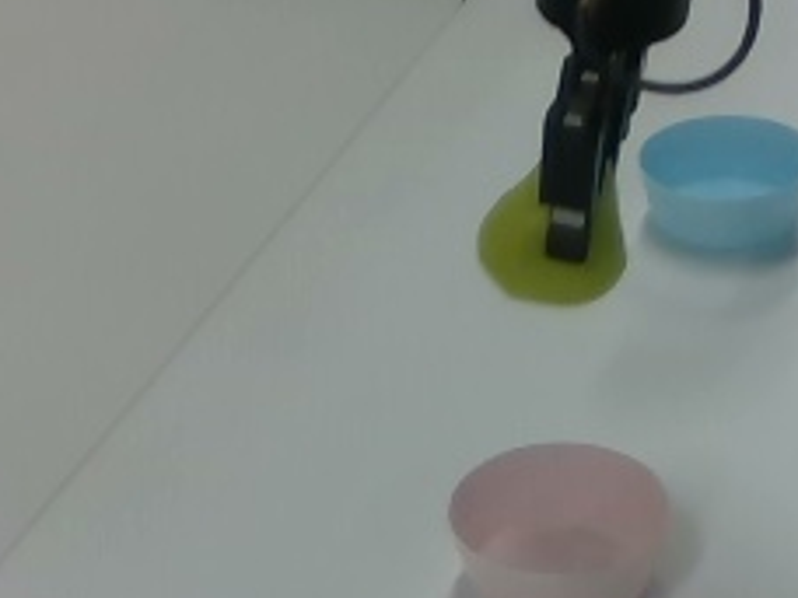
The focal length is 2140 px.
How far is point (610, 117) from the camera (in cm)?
102.7
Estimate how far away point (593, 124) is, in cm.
98.7
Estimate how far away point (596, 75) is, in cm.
100.1
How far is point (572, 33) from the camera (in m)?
0.992
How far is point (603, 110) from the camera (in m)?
1.014
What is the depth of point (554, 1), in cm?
99.1
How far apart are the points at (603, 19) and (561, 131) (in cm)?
5.4
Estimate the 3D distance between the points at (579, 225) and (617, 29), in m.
0.110
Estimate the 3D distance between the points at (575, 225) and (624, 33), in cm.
10.7
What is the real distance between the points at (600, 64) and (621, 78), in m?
0.027
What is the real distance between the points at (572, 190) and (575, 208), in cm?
0.9
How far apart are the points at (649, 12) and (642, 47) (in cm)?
1.8
